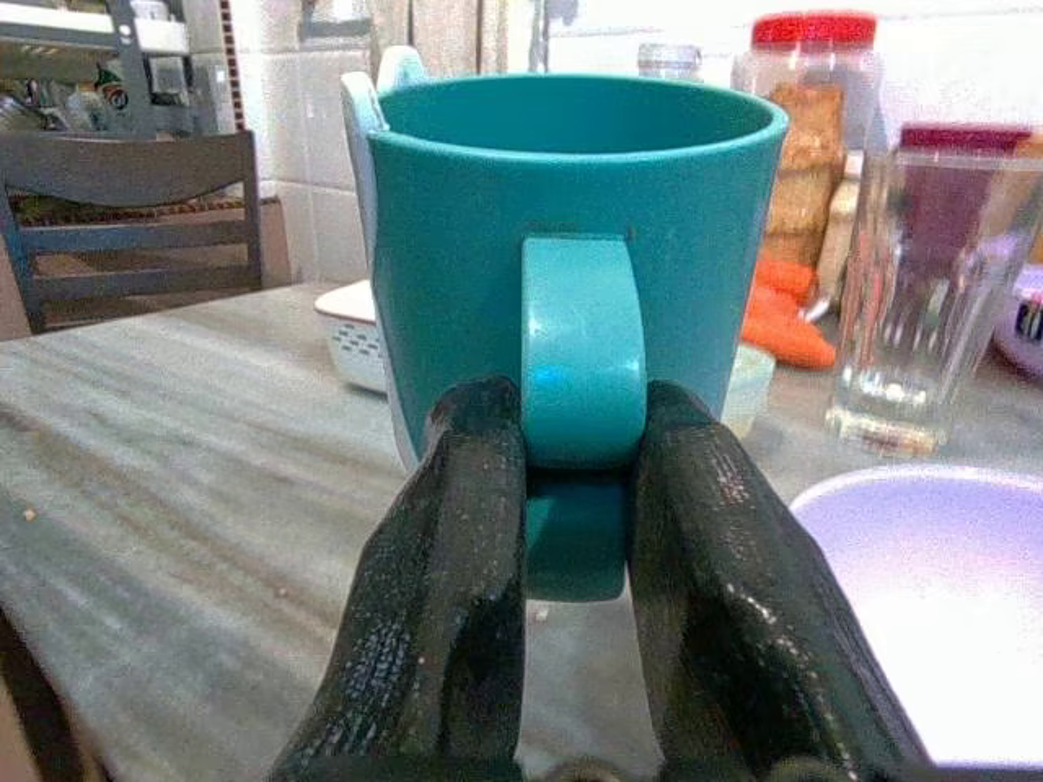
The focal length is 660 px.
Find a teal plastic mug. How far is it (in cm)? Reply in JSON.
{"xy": [569, 311], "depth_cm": 8.2}
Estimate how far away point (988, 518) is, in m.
0.19
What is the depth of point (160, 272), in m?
1.06
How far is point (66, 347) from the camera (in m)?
0.48
